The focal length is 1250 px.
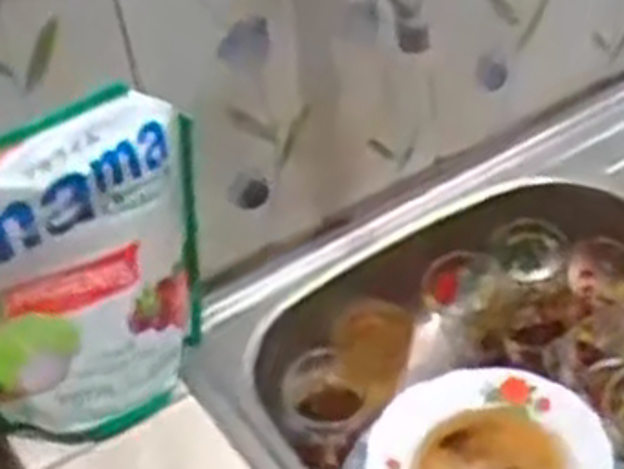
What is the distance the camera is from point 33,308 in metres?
0.874

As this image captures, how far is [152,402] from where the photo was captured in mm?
929

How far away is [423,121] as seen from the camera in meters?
1.070

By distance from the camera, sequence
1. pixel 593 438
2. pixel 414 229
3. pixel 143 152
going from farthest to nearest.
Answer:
pixel 414 229 → pixel 593 438 → pixel 143 152

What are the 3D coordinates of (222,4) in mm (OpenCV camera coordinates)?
(-63, -161, 887)

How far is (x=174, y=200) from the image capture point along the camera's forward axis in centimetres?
86.6

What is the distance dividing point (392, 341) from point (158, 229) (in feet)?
0.820

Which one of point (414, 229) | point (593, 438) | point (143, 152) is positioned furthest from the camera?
point (414, 229)

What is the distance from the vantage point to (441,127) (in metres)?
1.088

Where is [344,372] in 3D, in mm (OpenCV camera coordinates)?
(26, 111, 1006)

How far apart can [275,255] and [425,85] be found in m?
0.190

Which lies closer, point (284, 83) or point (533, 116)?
point (284, 83)

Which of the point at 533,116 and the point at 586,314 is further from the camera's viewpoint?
the point at 533,116

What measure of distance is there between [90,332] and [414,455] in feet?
0.852

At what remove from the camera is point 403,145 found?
106.7cm

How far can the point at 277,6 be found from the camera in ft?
2.942

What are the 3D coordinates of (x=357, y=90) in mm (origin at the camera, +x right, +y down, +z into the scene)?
(36, -114, 997)

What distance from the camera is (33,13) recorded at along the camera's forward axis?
33.33 inches

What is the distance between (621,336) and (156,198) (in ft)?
1.339

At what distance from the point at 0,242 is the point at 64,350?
108 millimetres

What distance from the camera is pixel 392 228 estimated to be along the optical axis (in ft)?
3.399

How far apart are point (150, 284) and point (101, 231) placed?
0.191 feet

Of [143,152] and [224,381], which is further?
[224,381]
